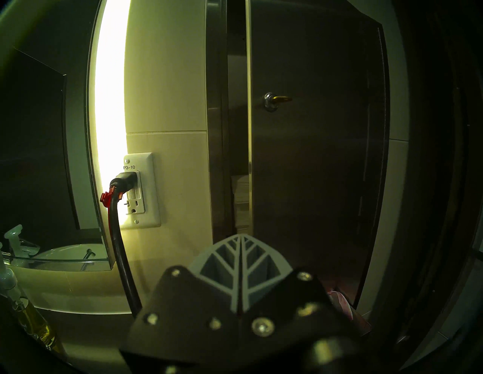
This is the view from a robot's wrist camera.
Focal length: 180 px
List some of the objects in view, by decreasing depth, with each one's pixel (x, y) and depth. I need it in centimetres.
pink cloth: [346, 309], 50.5 cm
dark brown door: [318, 125], 33.8 cm
white towel stack: [240, 184], 32.2 cm
white wall outlet: [138, 208], 27.9 cm

